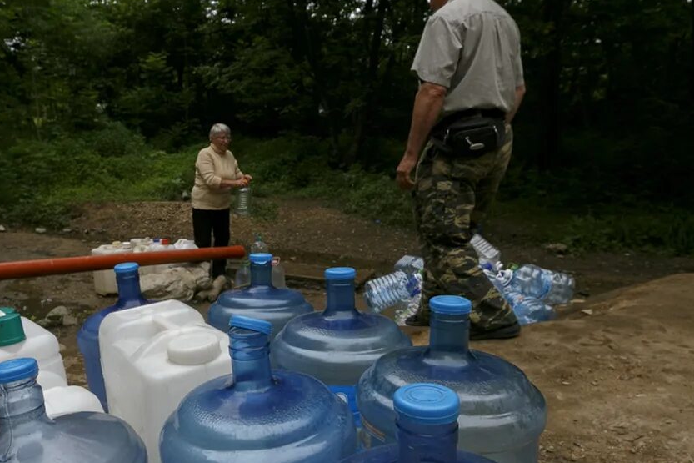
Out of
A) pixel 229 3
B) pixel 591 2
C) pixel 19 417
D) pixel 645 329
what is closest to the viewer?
pixel 19 417

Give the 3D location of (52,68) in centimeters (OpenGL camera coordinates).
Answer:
(-965, 531, -1692)

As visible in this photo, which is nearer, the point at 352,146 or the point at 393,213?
the point at 393,213

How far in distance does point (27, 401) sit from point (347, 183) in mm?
11835

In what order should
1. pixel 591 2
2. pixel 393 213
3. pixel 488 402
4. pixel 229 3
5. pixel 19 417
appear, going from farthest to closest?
1. pixel 229 3
2. pixel 591 2
3. pixel 393 213
4. pixel 488 402
5. pixel 19 417

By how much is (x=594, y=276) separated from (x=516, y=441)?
689 centimetres

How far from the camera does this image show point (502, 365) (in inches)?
58.1

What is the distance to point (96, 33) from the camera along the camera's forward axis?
1737 cm

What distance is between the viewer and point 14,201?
11610 mm

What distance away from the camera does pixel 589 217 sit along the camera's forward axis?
1015 centimetres

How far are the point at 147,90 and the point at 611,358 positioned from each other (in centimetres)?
1918

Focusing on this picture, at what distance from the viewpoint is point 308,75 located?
1596cm

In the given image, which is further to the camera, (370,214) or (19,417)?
(370,214)

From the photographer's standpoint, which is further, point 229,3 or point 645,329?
point 229,3

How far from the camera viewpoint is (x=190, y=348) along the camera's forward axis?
1410 millimetres

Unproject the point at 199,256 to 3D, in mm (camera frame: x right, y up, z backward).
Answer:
(-1435, -243, -5113)

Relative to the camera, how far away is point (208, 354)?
4.68 ft

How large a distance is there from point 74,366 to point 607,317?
3781 millimetres

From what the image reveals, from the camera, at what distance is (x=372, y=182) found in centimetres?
1233

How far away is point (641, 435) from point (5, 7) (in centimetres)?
1677

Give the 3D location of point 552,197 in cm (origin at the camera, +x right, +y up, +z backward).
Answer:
(399, 64, -1188)

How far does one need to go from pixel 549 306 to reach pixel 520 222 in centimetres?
554

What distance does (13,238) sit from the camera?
9252mm
